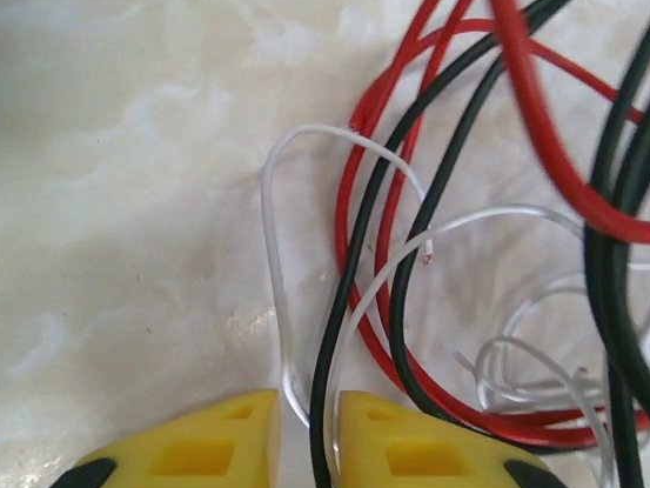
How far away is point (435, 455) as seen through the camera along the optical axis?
2.85 inches

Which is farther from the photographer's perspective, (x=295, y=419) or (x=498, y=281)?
(x=498, y=281)

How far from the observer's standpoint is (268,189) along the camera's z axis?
112 mm

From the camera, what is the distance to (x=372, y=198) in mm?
115

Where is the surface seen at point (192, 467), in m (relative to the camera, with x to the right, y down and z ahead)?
(-0.021, 0.036, 0.073)

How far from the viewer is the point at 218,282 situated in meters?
0.102

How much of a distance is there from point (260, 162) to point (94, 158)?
38 mm

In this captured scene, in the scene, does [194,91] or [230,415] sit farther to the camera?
[194,91]

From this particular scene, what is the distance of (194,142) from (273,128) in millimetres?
20

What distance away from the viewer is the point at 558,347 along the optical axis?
13.3cm

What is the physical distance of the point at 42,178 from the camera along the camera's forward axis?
0.309ft

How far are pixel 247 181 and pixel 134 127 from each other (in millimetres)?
28

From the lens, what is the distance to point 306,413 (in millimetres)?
102

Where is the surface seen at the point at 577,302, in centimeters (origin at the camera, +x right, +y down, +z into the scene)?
(7.5, 1.7, 13.9)

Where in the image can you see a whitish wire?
[270,240]

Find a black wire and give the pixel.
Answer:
(315, 428)

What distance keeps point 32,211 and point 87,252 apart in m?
0.014

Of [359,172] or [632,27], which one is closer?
[359,172]

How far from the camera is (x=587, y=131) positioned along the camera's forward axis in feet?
0.530
